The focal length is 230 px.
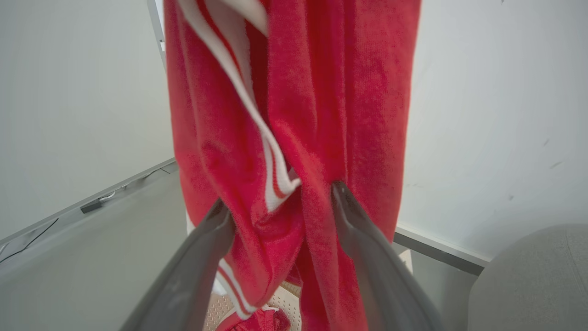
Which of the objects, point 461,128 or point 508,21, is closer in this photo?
point 508,21

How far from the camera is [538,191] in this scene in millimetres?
412

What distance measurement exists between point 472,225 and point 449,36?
0.41m

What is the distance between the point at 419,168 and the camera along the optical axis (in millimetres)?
525

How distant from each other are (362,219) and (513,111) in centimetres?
48.6

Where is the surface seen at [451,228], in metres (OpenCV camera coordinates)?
(0.391, 0.114, 0.550)

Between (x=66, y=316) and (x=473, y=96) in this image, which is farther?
(x=66, y=316)

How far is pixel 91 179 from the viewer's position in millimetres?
746

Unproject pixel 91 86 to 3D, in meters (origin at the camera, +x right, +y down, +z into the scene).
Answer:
(-0.607, -0.286, 0.645)

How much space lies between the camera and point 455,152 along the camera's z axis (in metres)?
0.47

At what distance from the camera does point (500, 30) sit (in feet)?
1.11

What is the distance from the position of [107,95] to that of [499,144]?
103.8cm

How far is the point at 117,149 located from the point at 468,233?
110.1 cm

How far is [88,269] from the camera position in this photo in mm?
615

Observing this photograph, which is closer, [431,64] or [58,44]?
[431,64]

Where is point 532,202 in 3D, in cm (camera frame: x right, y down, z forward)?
(47.4, 3.9, 42.7)

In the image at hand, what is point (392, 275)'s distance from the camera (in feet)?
0.21

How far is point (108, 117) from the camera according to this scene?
2.351 ft

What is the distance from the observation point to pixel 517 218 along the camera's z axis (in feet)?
1.49

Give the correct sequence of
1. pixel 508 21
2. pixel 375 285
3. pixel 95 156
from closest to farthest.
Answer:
1. pixel 375 285
2. pixel 508 21
3. pixel 95 156

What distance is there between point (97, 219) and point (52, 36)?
0.56 metres

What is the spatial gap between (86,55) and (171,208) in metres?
0.52

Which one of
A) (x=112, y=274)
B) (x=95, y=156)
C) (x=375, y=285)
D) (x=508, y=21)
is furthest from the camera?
(x=95, y=156)
